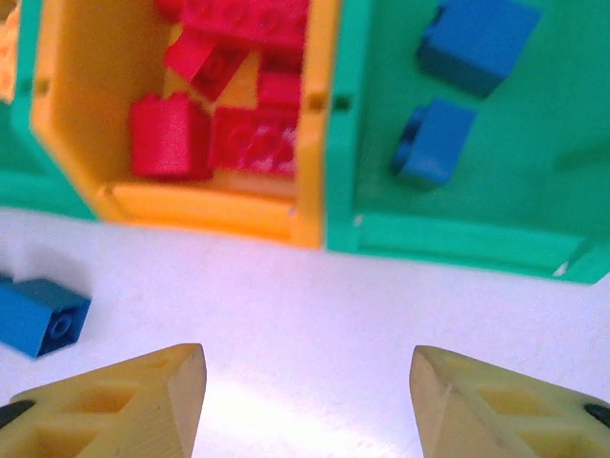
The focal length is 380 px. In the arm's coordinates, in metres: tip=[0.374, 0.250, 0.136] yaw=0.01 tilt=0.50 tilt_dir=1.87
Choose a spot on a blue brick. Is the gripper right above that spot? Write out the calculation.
Blue brick: at (435, 134)
Where the gripper would land: (339, 291)
Error right in the picture ≈ 0.042 m
Error up in the picture ≈ 0.074 m
Picture right, in the arm's axes = (cos(yaw), sin(yaw)) = (cos(0.01), sin(0.01)) = (1.000, 0.010)
Picture up, in the arm's axes = (-sin(yaw), cos(yaw)) = (-0.010, 1.000)
Move = error right × picture right + error up × picture up = 0.042 × (1.000, 0.010) + 0.074 × (-0.010, 1.000) = (0.041, 0.074) m
Target = tip + move = (0.374, 0.250) + (0.041, 0.074) = (0.415, 0.324) m
Distance to move = √(0.041² + 0.074²) = 0.085 m
Lined up (within 0.02 m)? 0.085 ≥ 0.02, so no
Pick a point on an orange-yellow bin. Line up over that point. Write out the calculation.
Orange-yellow bin: at (100, 48)
Where the gripper would land: (339, 291)
Error right in the picture ≈ -0.106 m
Error up in the picture ≈ 0.116 m
Picture right, in the arm's axes = (cos(yaw), sin(yaw)) = (cos(0.01), sin(0.01)) = (1.000, 0.010)
Picture up, in the arm's axes = (-sin(yaw), cos(yaw)) = (-0.010, 1.000)
Move = error right × picture right + error up × picture up = -0.106 × (1.000, 0.010) + 0.116 × (-0.010, 1.000) = (-0.107, 0.115) m
Target = tip + move = (0.374, 0.250) + (-0.107, 0.115) = (0.267, 0.365) m
Distance to move = √((-0.107)² + 0.115²) = 0.157 m
Lined up before the move (within 0.02 m)? 0.157 ≥ 0.02, so no
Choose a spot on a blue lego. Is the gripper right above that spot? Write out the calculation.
Blue lego: at (43, 314)
Where the gripper would land: (339, 291)
Error right in the picture ≈ -0.163 m
Error up in the picture ≈ -0.014 m
Picture right, in the arm's axes = (cos(yaw), sin(yaw)) = (cos(0.01), sin(0.01)) = (1.000, 0.010)
Picture up, in the arm's axes = (-sin(yaw), cos(yaw)) = (-0.010, 1.000)
Move = error right × picture right + error up × picture up = -0.163 × (1.000, 0.010) + (-0.014) × (-0.010, 1.000) = (-0.163, -0.016) m
Target = tip + move = (0.374, 0.250) + (-0.163, -0.016) = (0.211, 0.234) m
Distance to move = √((-0.163)² + (-0.016)²) = 0.164 m
Lined up (within 0.02 m)? 0.164 ≥ 0.02, so no
